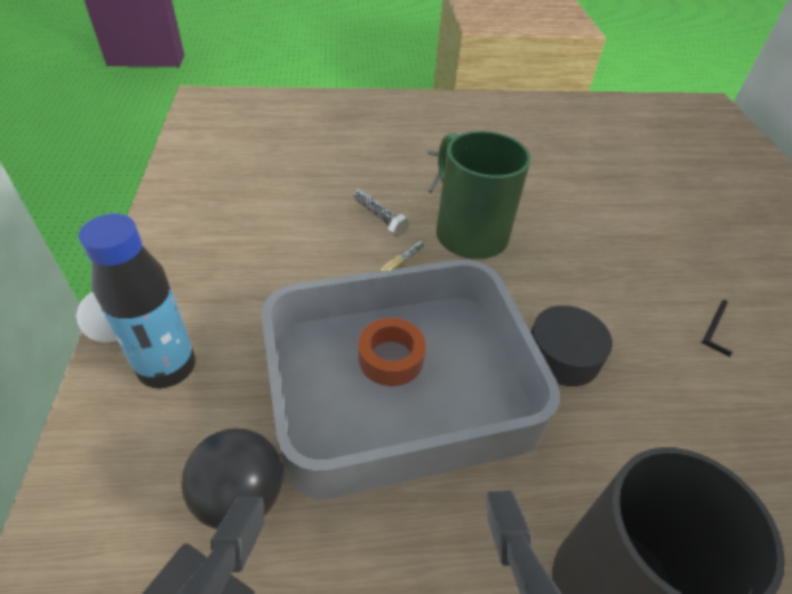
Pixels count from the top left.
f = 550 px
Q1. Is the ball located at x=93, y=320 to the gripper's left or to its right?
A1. With respect to the fingers, the ball located at x=93, y=320 is located on the left.

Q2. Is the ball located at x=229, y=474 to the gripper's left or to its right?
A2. With respect to the fingers, the ball located at x=229, y=474 is located on the left.

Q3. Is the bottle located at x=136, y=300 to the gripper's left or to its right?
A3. With respect to the fingers, the bottle located at x=136, y=300 is located on the left.

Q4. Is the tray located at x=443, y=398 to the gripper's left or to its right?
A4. With respect to the fingers, the tray located at x=443, y=398 is located on the right.

